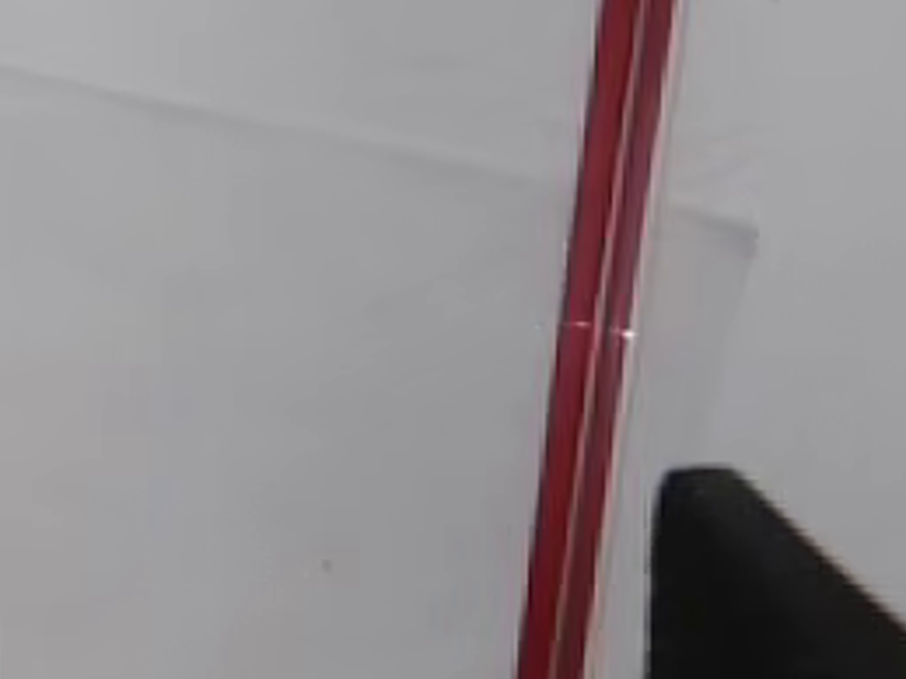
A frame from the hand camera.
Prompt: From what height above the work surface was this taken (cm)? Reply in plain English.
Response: It's 24.2 centimetres up.

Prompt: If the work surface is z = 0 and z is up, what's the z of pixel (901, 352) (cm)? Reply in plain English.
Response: Its height is 0.0 centimetres.

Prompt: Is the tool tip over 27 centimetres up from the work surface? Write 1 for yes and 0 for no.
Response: 0

